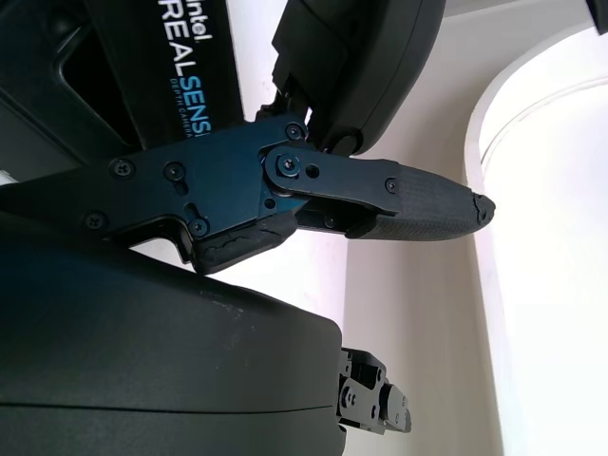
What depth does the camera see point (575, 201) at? 0.645 metres
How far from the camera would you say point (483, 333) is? 0.549 metres
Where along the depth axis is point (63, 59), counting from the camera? 0.137 metres
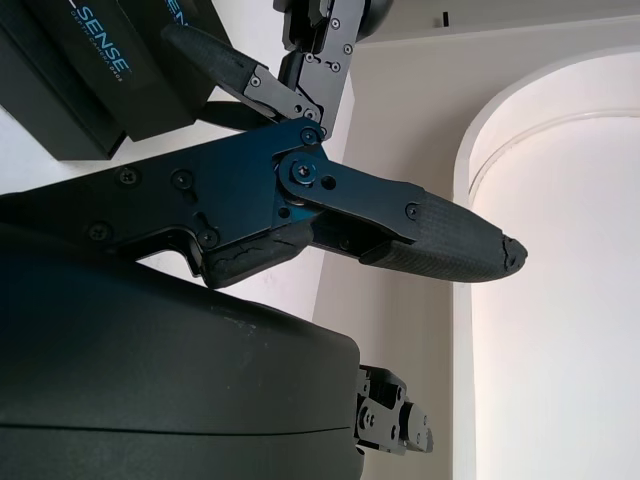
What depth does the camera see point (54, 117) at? 0.195 metres
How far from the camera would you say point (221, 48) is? 0.181 metres
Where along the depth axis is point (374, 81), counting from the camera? 0.979 metres
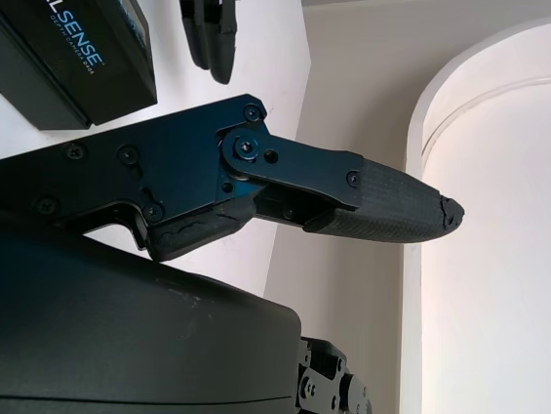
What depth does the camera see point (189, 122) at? 0.088 metres
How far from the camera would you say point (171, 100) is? 0.384 metres
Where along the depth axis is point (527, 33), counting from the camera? 0.723 metres
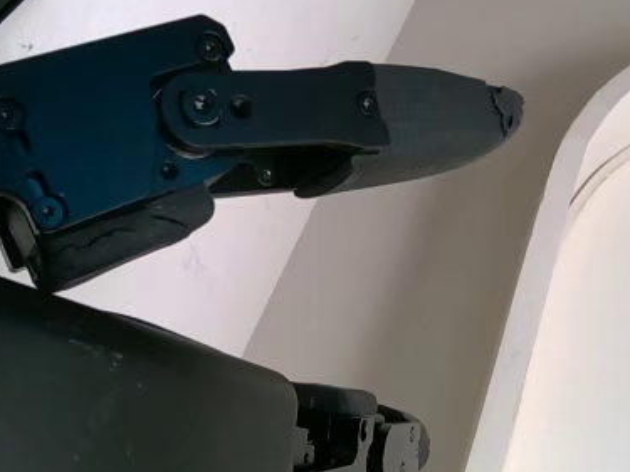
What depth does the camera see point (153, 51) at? 0.087 metres
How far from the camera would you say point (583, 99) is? 0.816 metres
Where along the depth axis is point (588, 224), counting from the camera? 0.741 metres
